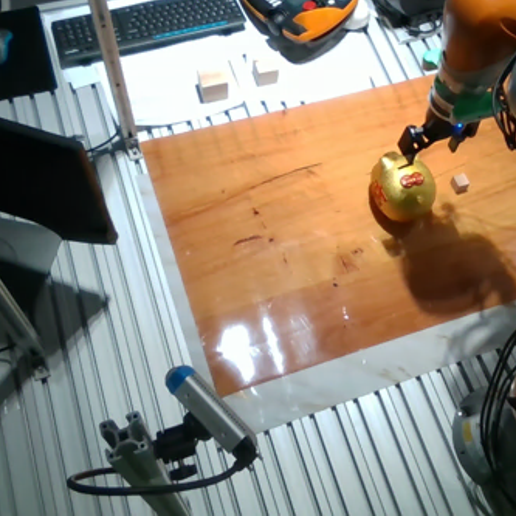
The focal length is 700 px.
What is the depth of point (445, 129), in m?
1.209
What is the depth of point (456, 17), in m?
0.988
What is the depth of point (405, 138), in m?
1.259
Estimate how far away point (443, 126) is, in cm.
120.4
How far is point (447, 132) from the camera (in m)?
1.215
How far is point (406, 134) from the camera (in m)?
1.251
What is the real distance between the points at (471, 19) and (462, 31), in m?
0.028
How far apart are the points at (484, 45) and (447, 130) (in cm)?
24.1
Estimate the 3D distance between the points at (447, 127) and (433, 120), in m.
0.028
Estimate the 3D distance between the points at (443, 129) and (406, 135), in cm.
7.3
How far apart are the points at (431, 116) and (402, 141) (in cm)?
8.3
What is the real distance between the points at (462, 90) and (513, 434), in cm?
52.3
